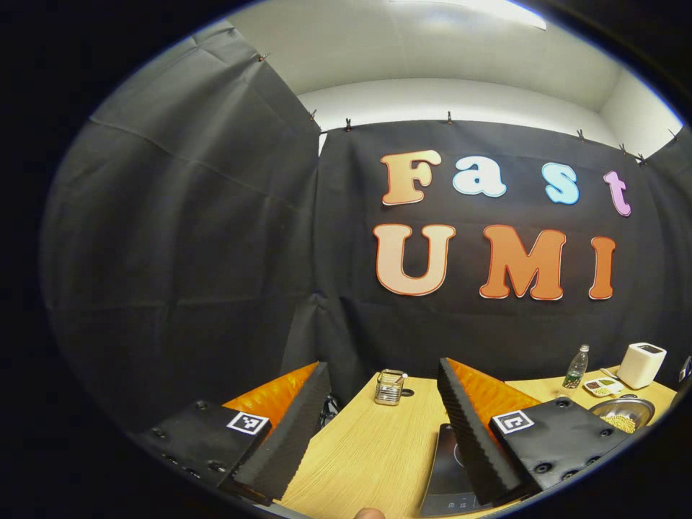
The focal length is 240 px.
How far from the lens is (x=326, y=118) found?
4.419 ft

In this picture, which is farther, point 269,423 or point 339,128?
point 339,128

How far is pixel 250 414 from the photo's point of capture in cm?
7.2

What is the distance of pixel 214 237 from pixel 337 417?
2.142ft

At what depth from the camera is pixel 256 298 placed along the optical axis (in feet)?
2.351

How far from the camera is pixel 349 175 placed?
3.548 feet

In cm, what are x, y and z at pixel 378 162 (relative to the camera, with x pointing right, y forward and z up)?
(14.5, 102.3, 53.6)

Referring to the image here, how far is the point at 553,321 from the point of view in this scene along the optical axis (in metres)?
0.609

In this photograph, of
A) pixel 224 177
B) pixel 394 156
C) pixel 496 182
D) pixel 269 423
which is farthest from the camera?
pixel 394 156

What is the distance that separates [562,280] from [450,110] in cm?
126.4

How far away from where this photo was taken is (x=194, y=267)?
511 millimetres

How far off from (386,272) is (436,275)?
0.683 ft

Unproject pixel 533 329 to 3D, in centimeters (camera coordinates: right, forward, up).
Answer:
(72.8, 64.6, -32.1)

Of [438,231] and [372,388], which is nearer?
[372,388]

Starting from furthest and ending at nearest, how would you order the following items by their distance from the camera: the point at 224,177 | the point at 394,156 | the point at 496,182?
the point at 394,156 > the point at 496,182 > the point at 224,177

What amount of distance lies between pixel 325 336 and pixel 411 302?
1.312 ft

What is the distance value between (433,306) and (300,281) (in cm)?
55.3

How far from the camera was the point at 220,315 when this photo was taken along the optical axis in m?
0.576

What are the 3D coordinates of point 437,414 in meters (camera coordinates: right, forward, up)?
(0.245, 0.489, -0.515)

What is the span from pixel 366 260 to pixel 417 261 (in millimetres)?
218

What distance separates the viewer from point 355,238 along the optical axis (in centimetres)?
103.2

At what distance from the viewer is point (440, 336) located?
31.67 inches

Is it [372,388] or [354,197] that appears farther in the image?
[354,197]
